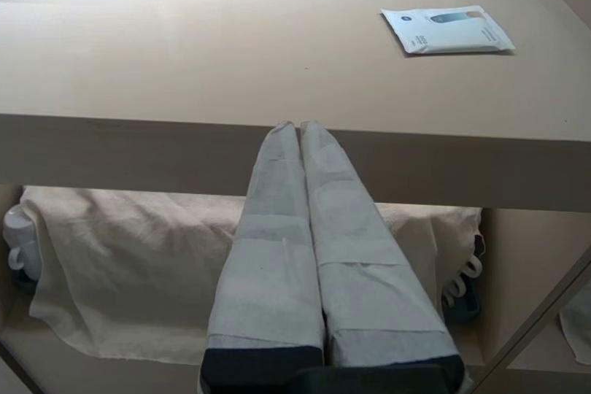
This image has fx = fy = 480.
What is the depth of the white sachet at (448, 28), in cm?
54.8
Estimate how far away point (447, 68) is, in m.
0.487
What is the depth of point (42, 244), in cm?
74.7
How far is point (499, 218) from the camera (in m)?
0.736
